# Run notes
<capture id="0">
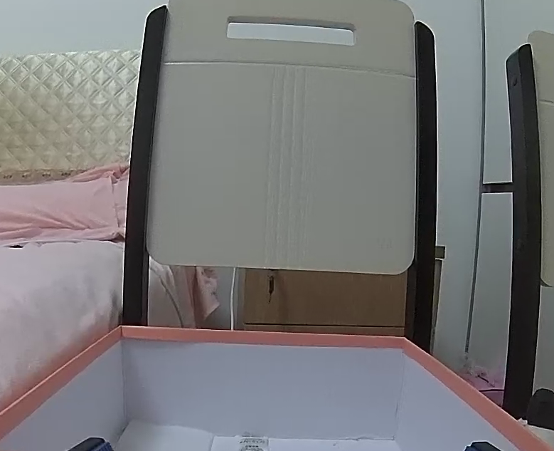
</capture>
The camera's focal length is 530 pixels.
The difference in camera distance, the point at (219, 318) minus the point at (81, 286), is 0.684 meters.
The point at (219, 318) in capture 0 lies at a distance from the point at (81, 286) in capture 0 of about 0.704 meters.
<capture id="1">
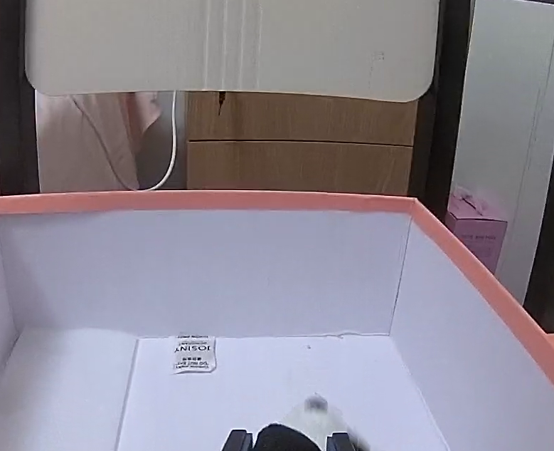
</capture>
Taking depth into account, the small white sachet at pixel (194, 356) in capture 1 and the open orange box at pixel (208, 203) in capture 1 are 0.109 meters apart.
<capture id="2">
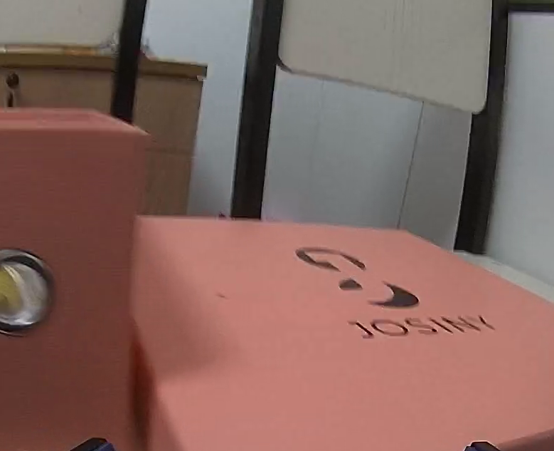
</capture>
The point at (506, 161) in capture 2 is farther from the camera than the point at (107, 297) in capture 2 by 0.506 meters.
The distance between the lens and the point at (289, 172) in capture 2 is 1.305 meters.
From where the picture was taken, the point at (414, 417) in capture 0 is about 0.476 meters away.
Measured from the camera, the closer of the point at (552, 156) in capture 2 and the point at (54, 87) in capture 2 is the point at (552, 156) in capture 2.
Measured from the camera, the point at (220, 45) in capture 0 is 0.598 meters away.
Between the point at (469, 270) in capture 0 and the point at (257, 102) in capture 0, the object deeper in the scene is the point at (469, 270) in capture 0.
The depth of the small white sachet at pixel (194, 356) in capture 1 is 0.369 meters.
